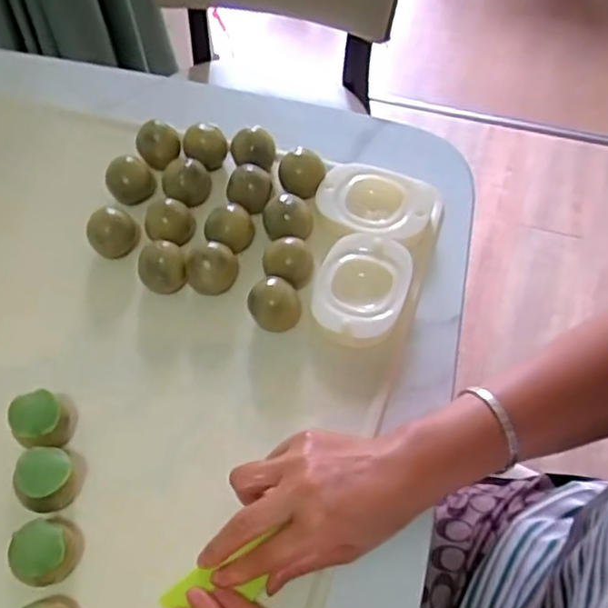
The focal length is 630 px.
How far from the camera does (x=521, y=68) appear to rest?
169.1 centimetres

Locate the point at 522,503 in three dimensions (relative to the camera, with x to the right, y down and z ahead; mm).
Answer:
(204, 188, 580)

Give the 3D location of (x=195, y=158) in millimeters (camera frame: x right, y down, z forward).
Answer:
(-97, -127, 579)

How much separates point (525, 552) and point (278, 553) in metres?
0.25

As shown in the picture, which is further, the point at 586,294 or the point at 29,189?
the point at 586,294

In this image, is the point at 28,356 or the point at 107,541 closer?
the point at 107,541

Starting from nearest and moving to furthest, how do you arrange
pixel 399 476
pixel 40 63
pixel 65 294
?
pixel 399 476, pixel 65 294, pixel 40 63

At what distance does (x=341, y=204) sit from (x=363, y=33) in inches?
22.37

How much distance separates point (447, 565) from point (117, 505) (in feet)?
1.02

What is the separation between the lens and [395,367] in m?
0.48

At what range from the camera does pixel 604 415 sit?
0.42 metres

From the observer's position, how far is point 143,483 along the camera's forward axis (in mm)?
436

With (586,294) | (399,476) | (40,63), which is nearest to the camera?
(399,476)

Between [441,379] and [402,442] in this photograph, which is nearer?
[402,442]

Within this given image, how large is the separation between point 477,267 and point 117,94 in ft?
3.07

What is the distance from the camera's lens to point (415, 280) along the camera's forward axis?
0.52 m

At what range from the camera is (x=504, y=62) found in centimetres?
168.3

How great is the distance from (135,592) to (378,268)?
11.88 inches

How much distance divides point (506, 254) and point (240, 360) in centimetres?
103.8

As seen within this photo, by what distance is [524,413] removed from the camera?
41.1 centimetres

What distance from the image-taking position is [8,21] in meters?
1.37

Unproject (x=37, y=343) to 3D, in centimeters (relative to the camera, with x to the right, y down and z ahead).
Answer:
(-21.4, 3.3, 50.0)

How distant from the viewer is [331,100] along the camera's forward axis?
3.588ft
